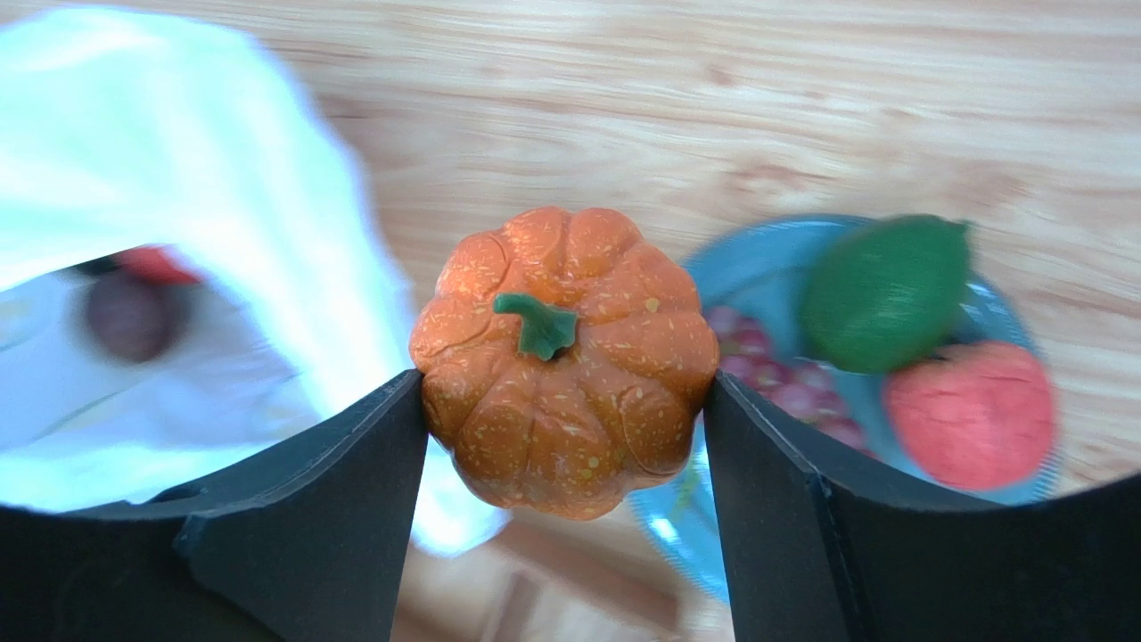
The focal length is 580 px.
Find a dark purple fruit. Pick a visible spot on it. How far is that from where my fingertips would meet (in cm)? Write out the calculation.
Where the fingertips would meet: pixel (560, 385), depth ≈ 14.9 cm
Dark purple fruit: pixel (132, 313), depth ≈ 36.9 cm
Ahead = object depth - fingertip depth = 36.9 - 14.9 = 22.0 cm
Right of the fingertips ≈ -27.9 cm
Down from the fingertips ≈ -2.1 cm
Straight-line distance = √(ahead² + right² + down²) = √(22.0² + (-27.9)² + (-2.1)²) = 35.6 cm
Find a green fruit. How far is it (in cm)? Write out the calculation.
Position in the image: (885, 292)
Edge pixels: (884, 219), (884, 372)
Size in the image = 372 - 219 = 153 px
True size ≈ 7.2 cm
Depth = focal length · true size / size in the image = 580 · 7.2 / 153 = 27.3 cm
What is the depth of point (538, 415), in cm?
12.2
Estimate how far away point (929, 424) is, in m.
0.258
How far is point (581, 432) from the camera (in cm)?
12.0
